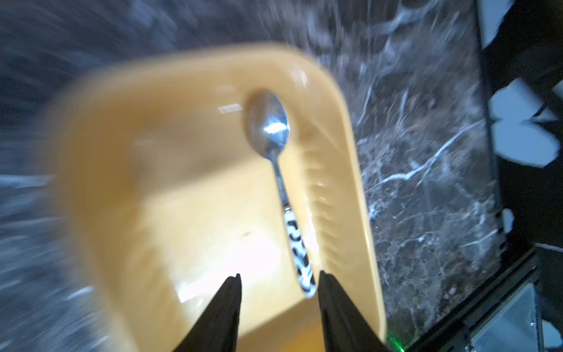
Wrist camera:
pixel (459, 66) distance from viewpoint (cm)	28
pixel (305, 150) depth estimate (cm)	19
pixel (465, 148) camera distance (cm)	29
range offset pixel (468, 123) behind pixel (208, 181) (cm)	12
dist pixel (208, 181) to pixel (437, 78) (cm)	31
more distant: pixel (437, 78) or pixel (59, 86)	pixel (437, 78)
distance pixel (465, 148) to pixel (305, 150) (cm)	27
